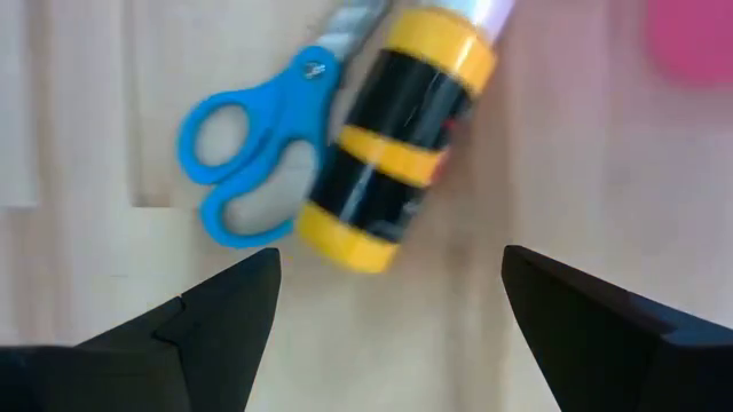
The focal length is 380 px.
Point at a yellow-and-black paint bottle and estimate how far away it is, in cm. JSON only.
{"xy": [401, 136], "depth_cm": 10.5}
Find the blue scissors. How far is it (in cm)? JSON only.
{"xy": [246, 189], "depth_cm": 14.0}
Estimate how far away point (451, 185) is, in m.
0.137
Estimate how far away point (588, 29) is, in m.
0.129
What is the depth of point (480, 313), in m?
0.140
